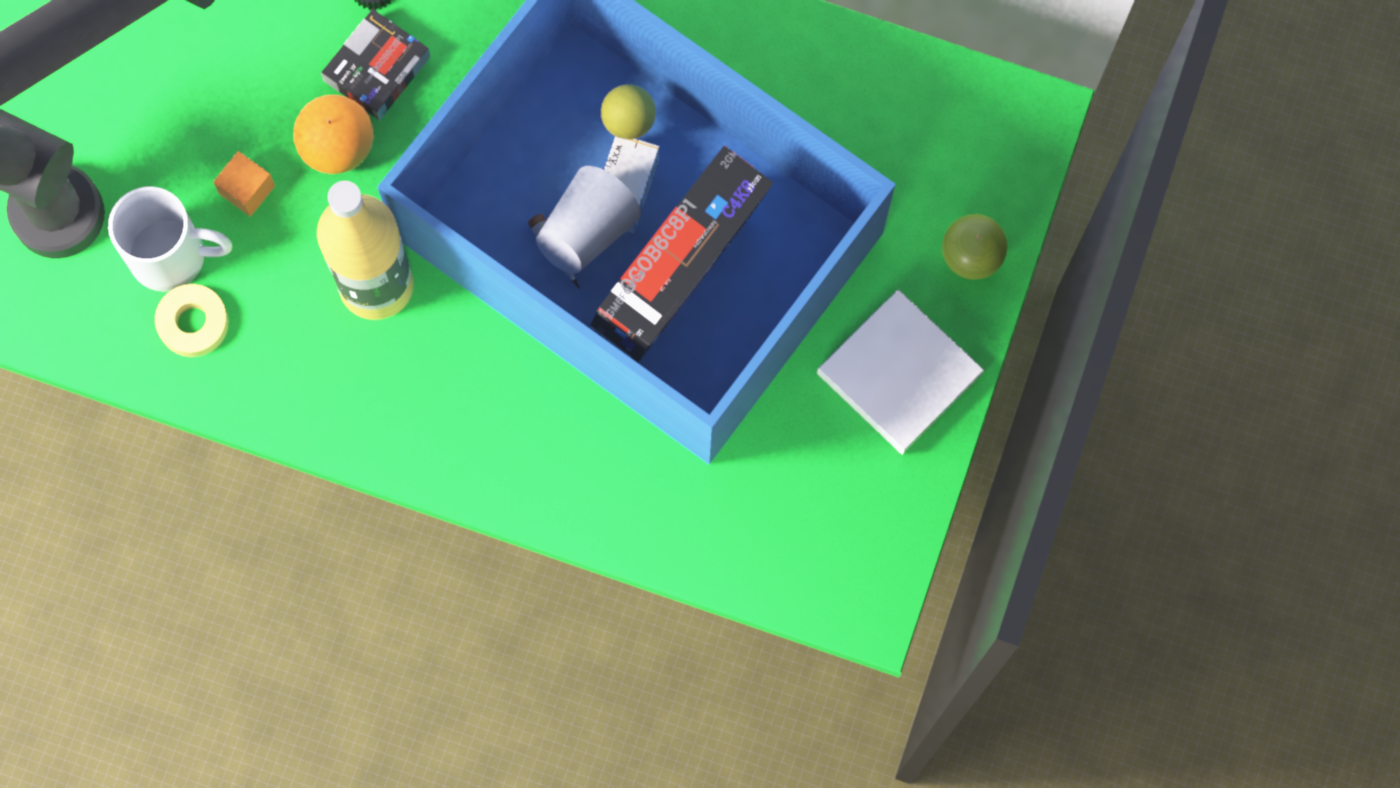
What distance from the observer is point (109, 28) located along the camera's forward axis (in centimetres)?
265.7

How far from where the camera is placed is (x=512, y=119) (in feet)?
9.983

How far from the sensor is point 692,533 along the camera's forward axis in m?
2.949

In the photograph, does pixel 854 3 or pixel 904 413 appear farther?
pixel 854 3

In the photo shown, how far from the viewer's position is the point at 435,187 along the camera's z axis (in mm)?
3003

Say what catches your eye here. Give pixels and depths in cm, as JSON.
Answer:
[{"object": "cube", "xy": [244, 183], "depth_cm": 298.5}]

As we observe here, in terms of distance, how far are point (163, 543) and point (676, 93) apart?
1.050 m

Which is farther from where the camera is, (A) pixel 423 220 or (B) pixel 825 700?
(B) pixel 825 700

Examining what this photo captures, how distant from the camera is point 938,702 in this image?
316.9 centimetres

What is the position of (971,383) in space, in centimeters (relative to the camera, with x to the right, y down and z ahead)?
(27.3, -1.1, 297.2)

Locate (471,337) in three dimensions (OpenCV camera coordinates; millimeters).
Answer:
(-231, -57, 2992)

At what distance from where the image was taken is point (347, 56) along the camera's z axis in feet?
9.939

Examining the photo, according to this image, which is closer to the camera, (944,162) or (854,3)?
(944,162)

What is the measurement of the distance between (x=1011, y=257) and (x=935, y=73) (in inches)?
8.31

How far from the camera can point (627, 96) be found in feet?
9.695

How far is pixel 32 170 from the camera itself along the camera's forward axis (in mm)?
2795

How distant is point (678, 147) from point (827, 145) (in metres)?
0.226

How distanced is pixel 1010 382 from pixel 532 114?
0.951 metres
